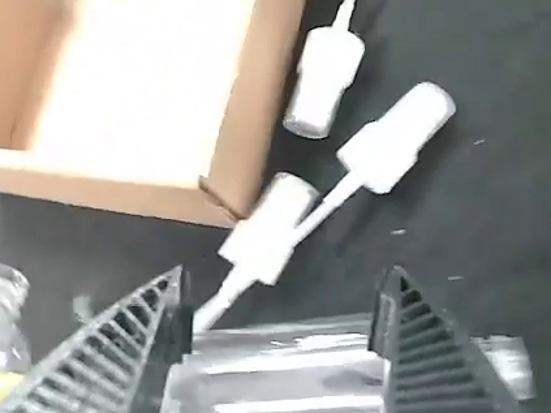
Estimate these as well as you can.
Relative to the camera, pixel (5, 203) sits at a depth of two hundred ninety-nine millimetres.
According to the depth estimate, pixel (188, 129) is two hundred seventy-five millimetres from the camera.
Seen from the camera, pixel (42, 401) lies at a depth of ninety-two millimetres.
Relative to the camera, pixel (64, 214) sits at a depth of two hundred eighty-four millimetres.
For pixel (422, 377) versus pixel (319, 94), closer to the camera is pixel (422, 377).
